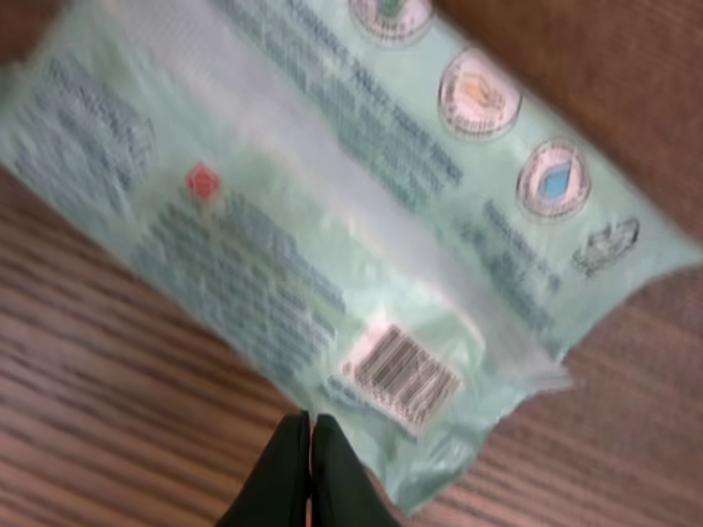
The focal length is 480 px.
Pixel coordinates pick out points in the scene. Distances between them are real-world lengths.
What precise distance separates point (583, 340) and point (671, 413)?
0.098 feet

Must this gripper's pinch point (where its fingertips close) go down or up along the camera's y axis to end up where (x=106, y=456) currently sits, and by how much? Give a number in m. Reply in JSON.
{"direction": "down", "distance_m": 0.018}

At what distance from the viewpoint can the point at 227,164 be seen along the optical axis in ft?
0.332

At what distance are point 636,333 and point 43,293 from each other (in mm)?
144

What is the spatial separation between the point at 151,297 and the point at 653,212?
0.385 ft

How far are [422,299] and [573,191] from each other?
0.130 ft

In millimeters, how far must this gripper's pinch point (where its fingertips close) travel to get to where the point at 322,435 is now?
16

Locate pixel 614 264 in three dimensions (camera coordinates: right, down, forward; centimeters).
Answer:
(5.9, 0.0, 11.2)

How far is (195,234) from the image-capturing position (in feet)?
0.346

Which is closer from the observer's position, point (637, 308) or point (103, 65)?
point (103, 65)

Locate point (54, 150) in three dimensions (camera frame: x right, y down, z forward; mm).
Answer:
(-66, -25, 100)

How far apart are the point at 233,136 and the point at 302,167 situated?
0.053ft

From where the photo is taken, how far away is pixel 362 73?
0.099 metres

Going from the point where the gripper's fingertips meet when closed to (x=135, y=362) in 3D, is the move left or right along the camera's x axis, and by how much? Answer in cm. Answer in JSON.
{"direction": "left", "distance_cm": 4.6}

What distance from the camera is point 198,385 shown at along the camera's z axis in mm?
118

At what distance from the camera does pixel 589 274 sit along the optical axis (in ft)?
0.368

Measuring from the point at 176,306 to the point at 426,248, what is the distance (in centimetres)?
6.1

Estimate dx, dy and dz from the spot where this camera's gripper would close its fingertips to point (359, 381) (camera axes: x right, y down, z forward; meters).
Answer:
(0.010, -0.007, 0.018)

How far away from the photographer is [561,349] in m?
0.117

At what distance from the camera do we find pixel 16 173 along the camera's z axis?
104 mm

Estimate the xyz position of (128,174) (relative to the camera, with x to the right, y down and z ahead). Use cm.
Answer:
(-5.0, -2.0, 10.1)

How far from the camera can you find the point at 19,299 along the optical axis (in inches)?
4.40

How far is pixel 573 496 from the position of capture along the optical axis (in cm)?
12.8
